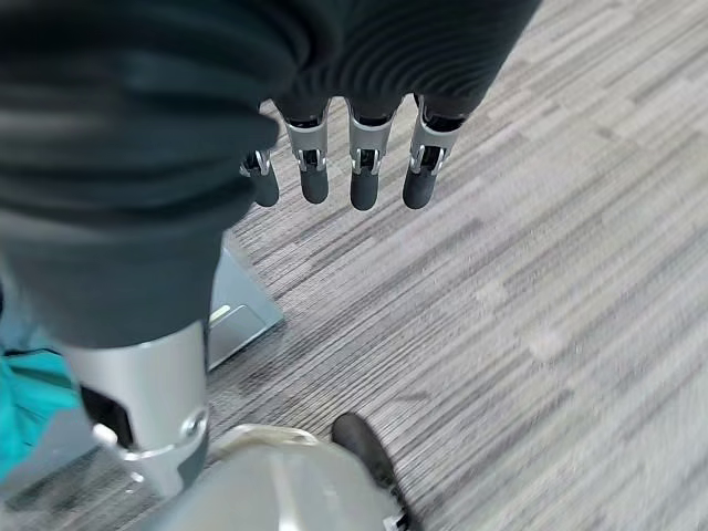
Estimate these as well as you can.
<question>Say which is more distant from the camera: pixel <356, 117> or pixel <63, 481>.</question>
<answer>pixel <63, 481></answer>
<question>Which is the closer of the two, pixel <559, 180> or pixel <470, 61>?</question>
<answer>pixel <470, 61></answer>
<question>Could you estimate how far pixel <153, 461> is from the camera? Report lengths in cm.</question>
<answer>7.2</answer>
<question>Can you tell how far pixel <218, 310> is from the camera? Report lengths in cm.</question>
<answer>45.9</answer>
